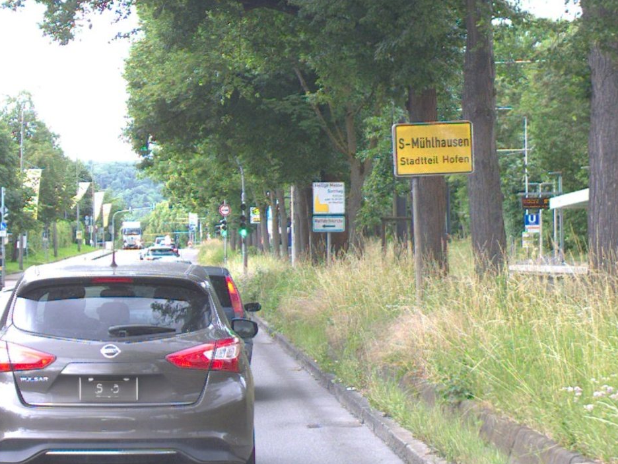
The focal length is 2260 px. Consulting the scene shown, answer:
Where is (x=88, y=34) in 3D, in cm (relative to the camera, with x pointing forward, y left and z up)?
(3733, 365, 324)

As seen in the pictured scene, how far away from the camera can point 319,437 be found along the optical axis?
19.5 metres

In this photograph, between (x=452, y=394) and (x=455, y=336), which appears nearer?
(x=452, y=394)

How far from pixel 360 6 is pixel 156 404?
23247 mm

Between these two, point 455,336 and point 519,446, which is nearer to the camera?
point 519,446

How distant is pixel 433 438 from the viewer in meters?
17.2

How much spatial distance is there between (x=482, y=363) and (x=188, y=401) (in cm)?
499

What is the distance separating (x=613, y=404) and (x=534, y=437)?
2881mm

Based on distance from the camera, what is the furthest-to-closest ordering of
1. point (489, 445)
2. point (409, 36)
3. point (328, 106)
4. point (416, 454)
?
point (328, 106) → point (409, 36) → point (416, 454) → point (489, 445)

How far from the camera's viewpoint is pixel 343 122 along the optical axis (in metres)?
56.2

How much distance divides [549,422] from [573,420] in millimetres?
1722

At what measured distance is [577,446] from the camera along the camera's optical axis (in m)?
13.4

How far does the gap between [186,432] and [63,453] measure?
0.73 metres

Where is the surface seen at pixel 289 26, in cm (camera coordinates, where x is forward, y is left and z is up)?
(4405, 39, 395)

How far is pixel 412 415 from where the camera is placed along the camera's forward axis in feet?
62.1

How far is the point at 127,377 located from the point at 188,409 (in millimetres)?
407

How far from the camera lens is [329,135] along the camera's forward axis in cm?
6122

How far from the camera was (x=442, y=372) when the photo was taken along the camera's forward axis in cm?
2074

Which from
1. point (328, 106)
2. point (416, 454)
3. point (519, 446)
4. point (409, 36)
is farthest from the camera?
point (328, 106)

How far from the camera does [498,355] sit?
697 inches

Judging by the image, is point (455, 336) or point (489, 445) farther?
point (455, 336)

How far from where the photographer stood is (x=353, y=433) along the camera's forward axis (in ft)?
65.4

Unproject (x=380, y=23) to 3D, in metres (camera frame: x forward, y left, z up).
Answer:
(41.81, -1.32, 3.80)
